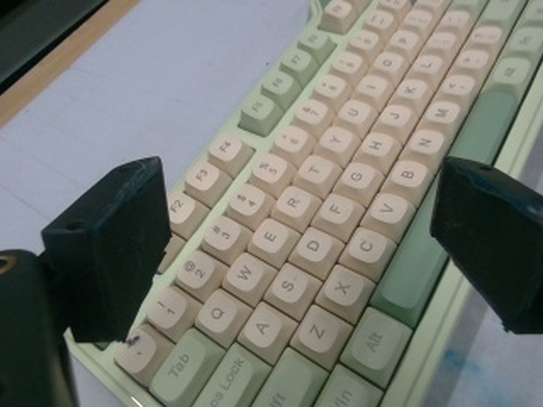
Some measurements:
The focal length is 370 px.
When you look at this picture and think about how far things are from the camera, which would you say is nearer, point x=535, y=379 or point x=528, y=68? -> Point x=535, y=379
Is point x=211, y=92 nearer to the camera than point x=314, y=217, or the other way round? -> Point x=314, y=217
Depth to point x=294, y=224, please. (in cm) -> Approx. 16.0 cm
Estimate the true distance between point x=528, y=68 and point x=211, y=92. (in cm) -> Approx. 19.7 cm
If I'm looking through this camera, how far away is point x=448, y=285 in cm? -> Approx. 13.6 cm
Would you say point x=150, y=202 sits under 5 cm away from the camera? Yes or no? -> No
